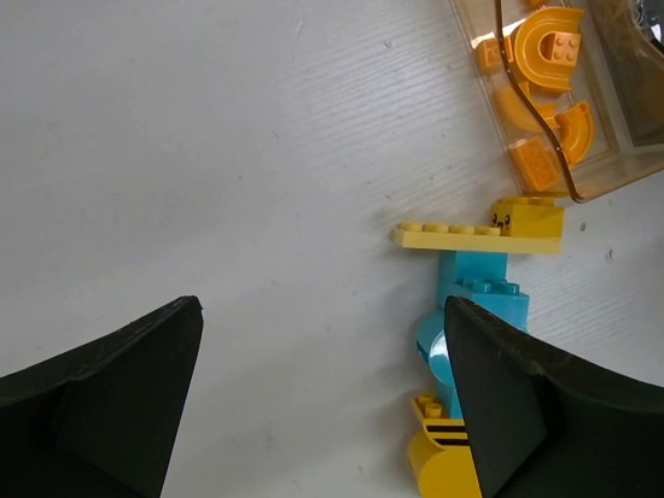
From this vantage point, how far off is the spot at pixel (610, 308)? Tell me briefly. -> The depth of the spot at pixel (610, 308) is 0.315 m.
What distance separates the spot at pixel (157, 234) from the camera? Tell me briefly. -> The depth of the spot at pixel (157, 234) is 0.293 m.
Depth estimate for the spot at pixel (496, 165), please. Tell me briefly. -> The camera sees the spot at pixel (496, 165) at a depth of 0.301 m.
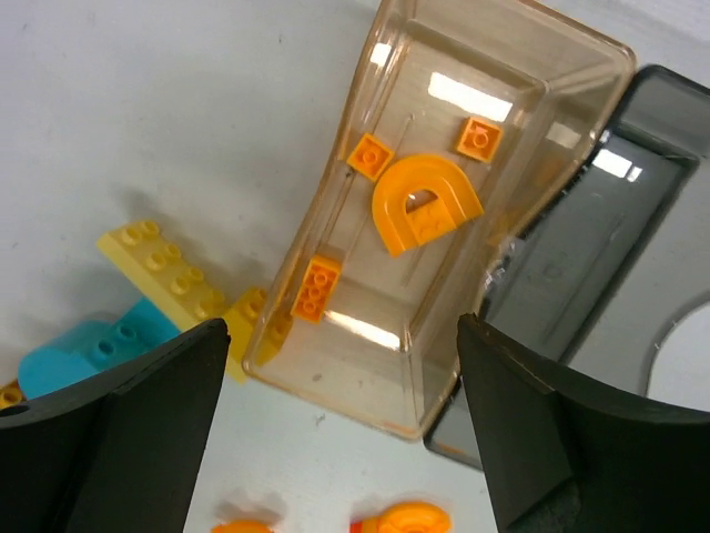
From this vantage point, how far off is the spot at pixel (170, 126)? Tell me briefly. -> The depth of the spot at pixel (170, 126) is 0.211 m.
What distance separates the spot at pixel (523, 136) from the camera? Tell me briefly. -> The depth of the spot at pixel (523, 136) is 0.200 m.
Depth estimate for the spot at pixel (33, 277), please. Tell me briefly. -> The camera sees the spot at pixel (33, 277) at a depth of 0.241 m.
